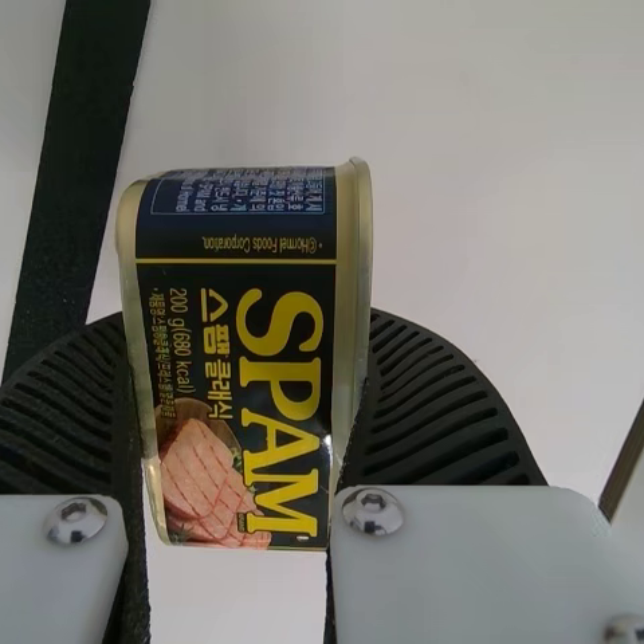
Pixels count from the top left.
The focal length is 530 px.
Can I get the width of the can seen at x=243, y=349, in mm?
45 millimetres
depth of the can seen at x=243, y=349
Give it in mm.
97 millimetres
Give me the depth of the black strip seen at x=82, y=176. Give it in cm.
17.9 centimetres
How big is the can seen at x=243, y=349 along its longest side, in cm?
7.9 centimetres
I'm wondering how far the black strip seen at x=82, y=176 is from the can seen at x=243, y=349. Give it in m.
0.117 metres
